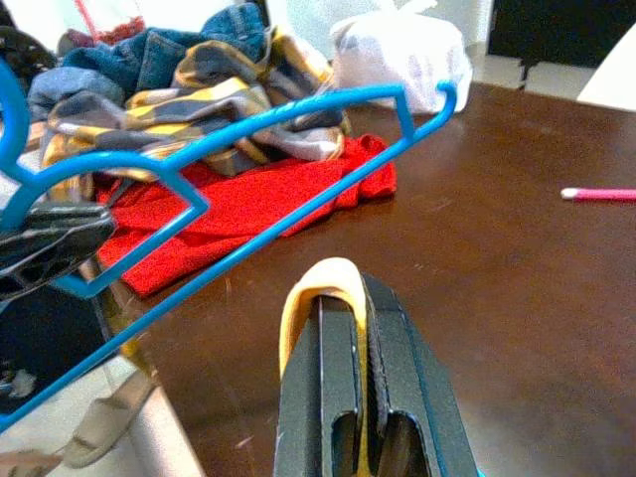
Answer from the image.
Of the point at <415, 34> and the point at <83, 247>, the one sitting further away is the point at <415, 34>.
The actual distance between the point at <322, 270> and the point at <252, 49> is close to 53.8 centimetres.
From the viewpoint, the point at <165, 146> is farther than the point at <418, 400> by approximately 33.9 centimetres.
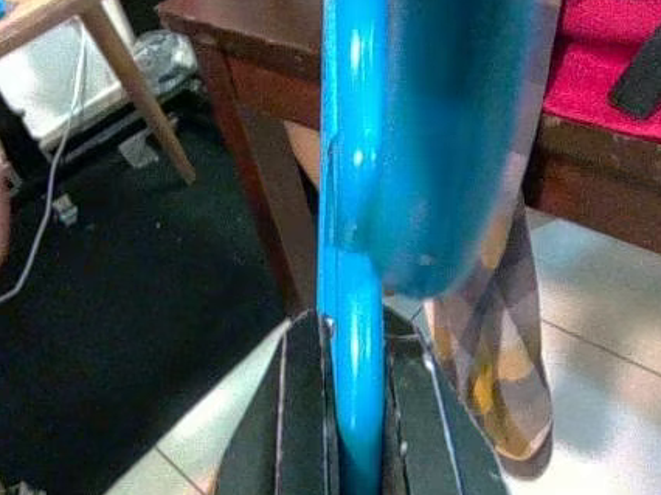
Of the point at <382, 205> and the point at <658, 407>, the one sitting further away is the point at <658, 407>.
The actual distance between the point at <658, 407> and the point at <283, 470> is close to 102.1 centimetres.
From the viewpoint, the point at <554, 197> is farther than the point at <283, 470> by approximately 29.4 centimetres.
